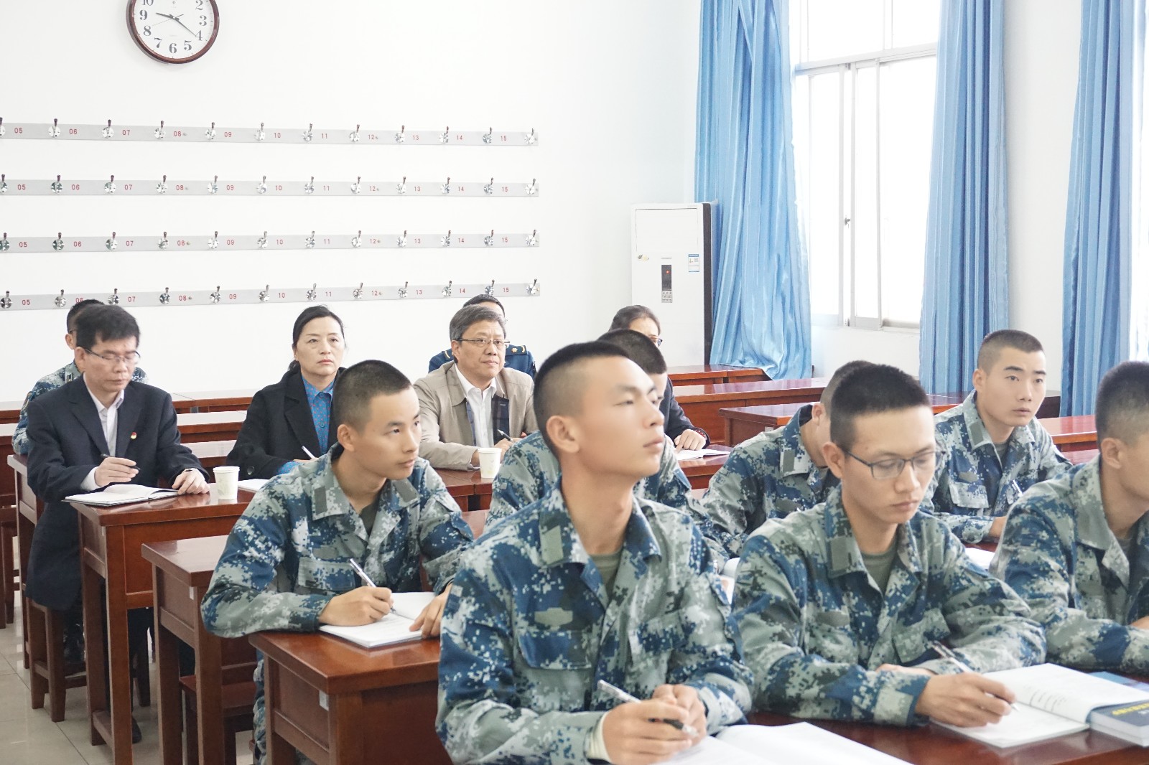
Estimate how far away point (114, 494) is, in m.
5.010
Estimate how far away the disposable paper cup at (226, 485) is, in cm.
483.6
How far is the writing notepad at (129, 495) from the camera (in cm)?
502.5
